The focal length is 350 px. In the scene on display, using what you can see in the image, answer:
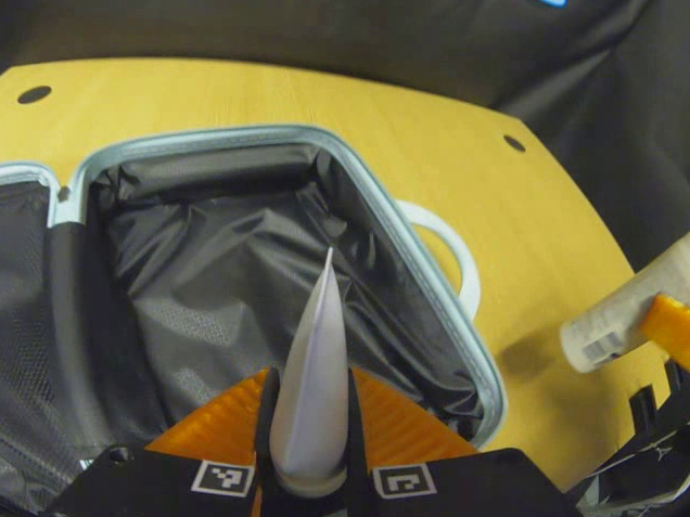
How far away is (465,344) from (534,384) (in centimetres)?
16.3

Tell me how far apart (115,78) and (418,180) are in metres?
0.48

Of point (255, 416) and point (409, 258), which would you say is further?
point (409, 258)

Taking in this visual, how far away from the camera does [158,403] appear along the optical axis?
169 mm

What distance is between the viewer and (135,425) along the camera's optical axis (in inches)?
5.21

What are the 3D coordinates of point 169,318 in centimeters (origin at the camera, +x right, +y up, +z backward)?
(-11.7, -4.8, -21.0)

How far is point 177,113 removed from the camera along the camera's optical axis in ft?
1.18

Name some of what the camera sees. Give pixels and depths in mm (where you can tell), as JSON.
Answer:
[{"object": "wooden table", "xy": [383, 129], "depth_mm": 471}, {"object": "white handle", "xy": [450, 251]}, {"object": "open suitcase", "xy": [231, 289], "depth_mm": 241}, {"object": "white tapered tube", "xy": [315, 376]}]

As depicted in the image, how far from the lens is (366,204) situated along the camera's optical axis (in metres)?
0.27

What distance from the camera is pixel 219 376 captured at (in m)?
0.20

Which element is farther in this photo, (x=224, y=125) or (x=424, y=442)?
(x=224, y=125)

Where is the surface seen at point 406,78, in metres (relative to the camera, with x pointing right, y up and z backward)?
(0.121, 0.374, -0.556)

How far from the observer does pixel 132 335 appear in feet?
0.61

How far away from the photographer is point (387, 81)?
0.56 metres

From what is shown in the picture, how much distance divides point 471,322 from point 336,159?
0.19 m

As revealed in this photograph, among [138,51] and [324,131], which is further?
[138,51]

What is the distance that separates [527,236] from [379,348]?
307 millimetres

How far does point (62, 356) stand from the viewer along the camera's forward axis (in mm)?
121
